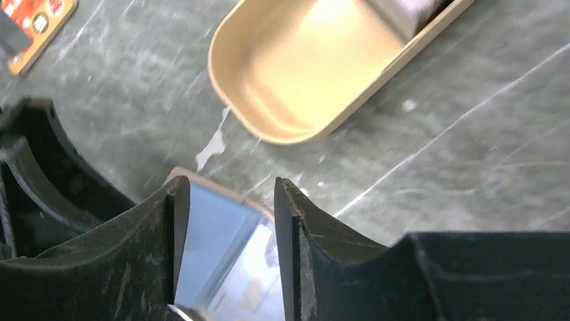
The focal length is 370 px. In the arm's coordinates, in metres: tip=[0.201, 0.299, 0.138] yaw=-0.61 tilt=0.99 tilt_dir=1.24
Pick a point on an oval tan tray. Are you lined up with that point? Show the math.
Oval tan tray: at (306, 51)
Where the gripper would land, going straight down: (309, 176)
Offset right in the picture ≈ 0.001 m
Offset up in the picture ≈ 0.091 m
Picture right, in the arm's axes = (cos(yaw), sin(yaw)) = (cos(-0.61), sin(-0.61)) = (0.820, -0.573)
Picture up, in the arm's axes = (-sin(yaw), cos(yaw)) = (0.573, 0.820)
Move = offset right × picture right + offset up × picture up = 0.001 × (0.820, -0.573) + 0.091 × (0.573, 0.820) = (0.053, 0.074) m
New position = tip + move = (0.201, 0.299) + (0.053, 0.074) = (0.254, 0.373) m
Length of the move = √(0.053² + 0.074²) = 0.091 m
Lined up (within 0.02 m)? 0.091 ≥ 0.02, so no
